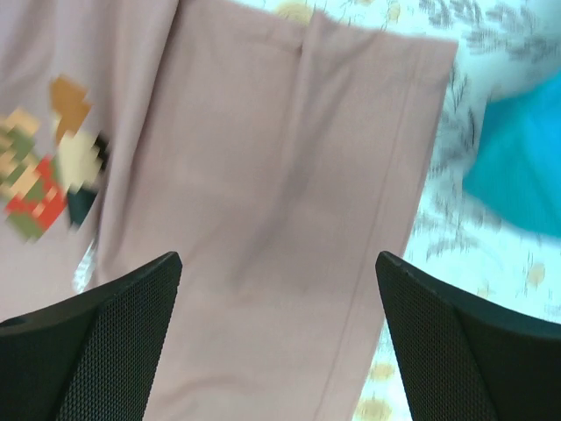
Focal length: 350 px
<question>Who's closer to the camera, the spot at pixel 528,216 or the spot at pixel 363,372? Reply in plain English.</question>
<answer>Looking at the spot at pixel 528,216 and the spot at pixel 363,372, the camera sits closer to the spot at pixel 528,216.</answer>
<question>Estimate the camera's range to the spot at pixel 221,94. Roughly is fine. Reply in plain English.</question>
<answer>Seen from the camera, the spot at pixel 221,94 lies at a depth of 28 centimeters.</answer>
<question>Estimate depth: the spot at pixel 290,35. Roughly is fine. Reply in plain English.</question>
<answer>The distance between the camera and the spot at pixel 290,35 comes out to 26 centimeters.</answer>
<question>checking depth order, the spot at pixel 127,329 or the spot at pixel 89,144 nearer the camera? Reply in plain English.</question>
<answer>Of the spot at pixel 127,329 and the spot at pixel 89,144, the lower depth value goes to the spot at pixel 127,329.</answer>
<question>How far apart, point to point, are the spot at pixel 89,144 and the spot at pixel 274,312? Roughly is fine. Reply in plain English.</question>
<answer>The segment joining the spot at pixel 89,144 and the spot at pixel 274,312 has a length of 20 centimeters.</answer>
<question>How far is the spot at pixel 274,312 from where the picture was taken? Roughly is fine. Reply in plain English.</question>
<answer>The distance between the camera and the spot at pixel 274,312 comes out to 30 centimeters.</answer>
